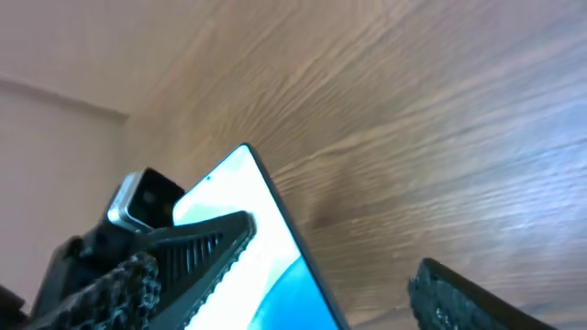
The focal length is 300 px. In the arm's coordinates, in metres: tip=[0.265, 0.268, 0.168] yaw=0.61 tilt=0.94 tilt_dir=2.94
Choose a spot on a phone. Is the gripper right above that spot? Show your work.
Phone: at (274, 257)
Going straight down, the gripper lands at: (455, 246)
Gap right in the picture ≈ -0.035 m
Gap up in the picture ≈ 0.001 m
Picture right, in the arm's axes = (cos(yaw), sin(yaw)) = (cos(0.61), sin(0.61)) = (0.820, 0.573)
Picture up, in the arm's axes = (-sin(yaw), cos(yaw)) = (-0.573, 0.820)
Move = gap right × picture right + gap up × picture up = -0.035 × (0.820, 0.573) + 0.001 × (-0.573, 0.820) = (-0.029, -0.019) m
New position = tip + move = (0.265, 0.268) + (-0.029, -0.019) = (0.236, 0.249) m
Distance to move = √((-0.029)² + (-0.019)²) = 0.035 m
Lined up (within 0.02 m)? 0.035 ≥ 0.02, so no
